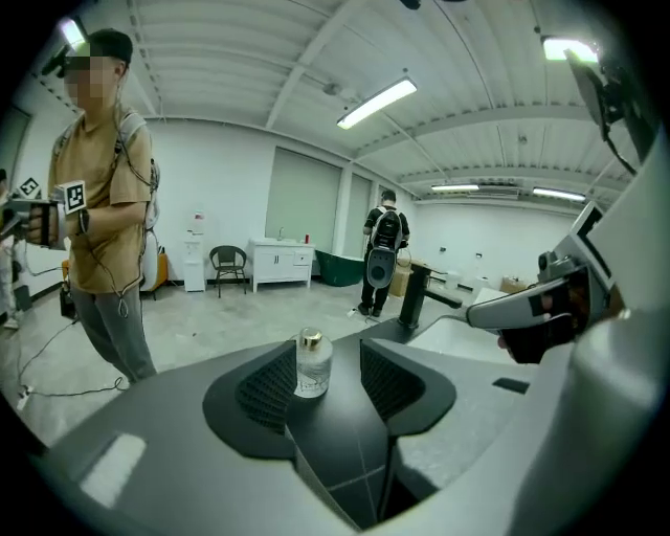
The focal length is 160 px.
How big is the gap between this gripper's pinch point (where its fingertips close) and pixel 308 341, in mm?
96

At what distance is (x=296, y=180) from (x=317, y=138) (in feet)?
2.909

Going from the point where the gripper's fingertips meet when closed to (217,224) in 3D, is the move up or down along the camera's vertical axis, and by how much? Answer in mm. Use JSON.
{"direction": "up", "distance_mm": 697}

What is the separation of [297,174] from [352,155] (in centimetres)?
125.2

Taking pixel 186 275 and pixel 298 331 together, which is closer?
pixel 298 331

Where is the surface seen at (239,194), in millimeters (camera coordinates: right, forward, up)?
(-1509, 2172, 1148)

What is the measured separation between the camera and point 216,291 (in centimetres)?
200.3

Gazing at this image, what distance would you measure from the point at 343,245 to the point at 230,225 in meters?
2.321

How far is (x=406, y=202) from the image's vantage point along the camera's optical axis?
459.4 cm

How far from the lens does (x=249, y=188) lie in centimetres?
225.1

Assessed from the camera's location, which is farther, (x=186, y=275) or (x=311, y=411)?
(x=186, y=275)

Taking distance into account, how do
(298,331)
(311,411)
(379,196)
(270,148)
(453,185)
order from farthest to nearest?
1. (379,196)
2. (453,185)
3. (270,148)
4. (298,331)
5. (311,411)

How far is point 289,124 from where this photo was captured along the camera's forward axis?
207.9cm

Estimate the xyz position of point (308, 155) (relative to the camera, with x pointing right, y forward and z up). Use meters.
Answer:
(-0.502, 2.694, 2.160)

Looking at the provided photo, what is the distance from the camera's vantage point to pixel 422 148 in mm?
2083

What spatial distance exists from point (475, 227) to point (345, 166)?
3.987 meters

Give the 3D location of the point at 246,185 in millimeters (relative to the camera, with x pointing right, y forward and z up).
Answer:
(-1415, 2209, 1302)

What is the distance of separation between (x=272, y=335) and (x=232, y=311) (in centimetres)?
65.3

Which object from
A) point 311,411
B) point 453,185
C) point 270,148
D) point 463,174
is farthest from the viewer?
point 453,185

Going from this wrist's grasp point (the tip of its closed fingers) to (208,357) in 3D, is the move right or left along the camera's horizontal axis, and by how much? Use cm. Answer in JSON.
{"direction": "left", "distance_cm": 95.8}

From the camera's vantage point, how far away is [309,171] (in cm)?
283.6

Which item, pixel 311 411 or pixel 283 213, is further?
pixel 283 213

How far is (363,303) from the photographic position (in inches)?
82.78

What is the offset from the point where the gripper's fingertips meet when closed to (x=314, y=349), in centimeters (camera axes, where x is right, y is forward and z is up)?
(-3.3, 7.5, -5.1)

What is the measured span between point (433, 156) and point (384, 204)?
6.909 ft

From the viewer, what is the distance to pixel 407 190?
164.62 inches

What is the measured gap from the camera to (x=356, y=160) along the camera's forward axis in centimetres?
300.1
